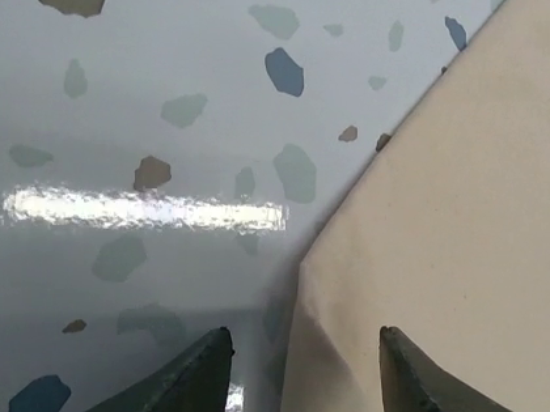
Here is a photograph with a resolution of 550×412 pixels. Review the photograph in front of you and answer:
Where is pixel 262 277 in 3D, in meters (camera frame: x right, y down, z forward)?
(-0.004, 0.023, 0.159)

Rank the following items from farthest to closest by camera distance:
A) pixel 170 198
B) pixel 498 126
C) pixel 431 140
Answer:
pixel 498 126
pixel 431 140
pixel 170 198

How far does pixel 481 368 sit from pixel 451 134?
0.346 ft

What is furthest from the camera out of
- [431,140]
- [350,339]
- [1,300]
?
[431,140]

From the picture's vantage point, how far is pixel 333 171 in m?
0.173

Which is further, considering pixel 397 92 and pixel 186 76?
pixel 397 92

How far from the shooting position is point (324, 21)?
17.0 cm

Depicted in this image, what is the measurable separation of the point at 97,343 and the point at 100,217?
0.106ft

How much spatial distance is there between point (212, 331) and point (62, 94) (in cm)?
7.0

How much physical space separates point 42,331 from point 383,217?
0.113m

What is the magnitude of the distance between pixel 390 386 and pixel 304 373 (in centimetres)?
5.0

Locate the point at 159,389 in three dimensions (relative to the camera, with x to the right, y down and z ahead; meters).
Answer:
(-0.022, 0.035, 0.097)

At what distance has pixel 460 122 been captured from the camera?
20.3cm

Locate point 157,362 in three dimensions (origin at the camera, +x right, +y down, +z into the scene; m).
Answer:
(-0.032, 0.044, 0.142)

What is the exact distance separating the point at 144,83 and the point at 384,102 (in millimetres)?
86

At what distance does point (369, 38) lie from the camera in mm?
180

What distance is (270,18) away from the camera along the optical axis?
0.523 feet

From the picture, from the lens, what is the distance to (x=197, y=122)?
148 mm

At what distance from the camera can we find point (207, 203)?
150 millimetres

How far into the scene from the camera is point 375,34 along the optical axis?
0.182 meters

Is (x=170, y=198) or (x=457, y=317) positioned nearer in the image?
(x=170, y=198)

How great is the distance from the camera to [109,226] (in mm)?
136

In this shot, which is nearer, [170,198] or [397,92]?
[170,198]
